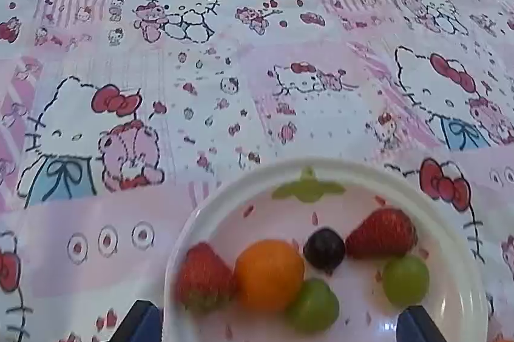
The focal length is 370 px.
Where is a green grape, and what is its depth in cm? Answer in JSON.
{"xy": [314, 305], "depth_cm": 20.2}
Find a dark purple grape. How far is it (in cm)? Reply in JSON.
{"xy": [324, 250], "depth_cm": 23.5}
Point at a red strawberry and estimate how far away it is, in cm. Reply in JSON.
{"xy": [203, 277], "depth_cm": 18.6}
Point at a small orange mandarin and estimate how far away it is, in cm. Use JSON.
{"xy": [270, 274], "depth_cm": 19.7}
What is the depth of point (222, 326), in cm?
21.0
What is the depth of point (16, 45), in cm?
26.6
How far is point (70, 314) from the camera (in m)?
0.20
